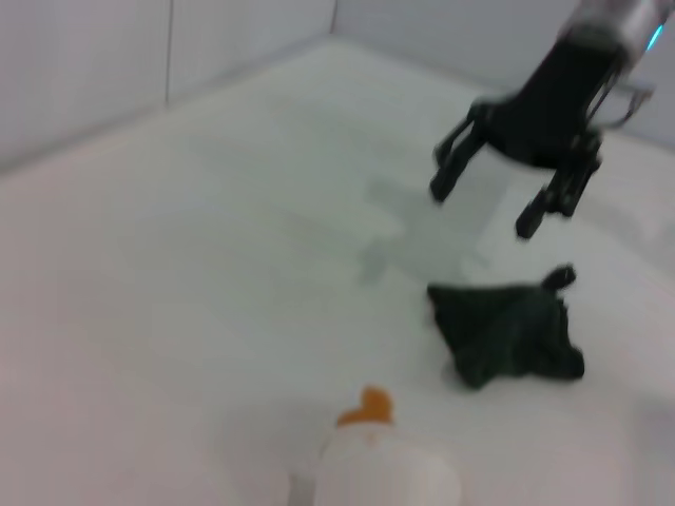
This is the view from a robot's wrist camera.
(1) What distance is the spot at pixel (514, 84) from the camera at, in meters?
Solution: The depth is 0.883 meters.
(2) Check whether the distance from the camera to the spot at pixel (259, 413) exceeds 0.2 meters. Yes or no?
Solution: yes
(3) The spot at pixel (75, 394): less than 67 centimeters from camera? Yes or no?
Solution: yes
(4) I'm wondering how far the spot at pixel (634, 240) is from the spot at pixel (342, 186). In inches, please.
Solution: Somewhere around 11.8 inches.
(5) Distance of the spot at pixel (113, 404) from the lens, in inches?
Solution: That's 14.3 inches.
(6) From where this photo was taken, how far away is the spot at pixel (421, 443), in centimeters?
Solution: About 38.7 centimeters from the camera.
